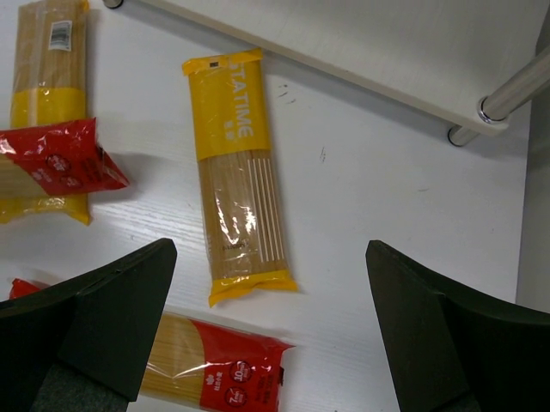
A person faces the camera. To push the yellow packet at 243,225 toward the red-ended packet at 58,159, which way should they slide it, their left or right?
right
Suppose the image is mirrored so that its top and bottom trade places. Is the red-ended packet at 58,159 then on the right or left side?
left
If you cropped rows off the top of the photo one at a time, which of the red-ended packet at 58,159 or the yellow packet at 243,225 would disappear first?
the red-ended packet
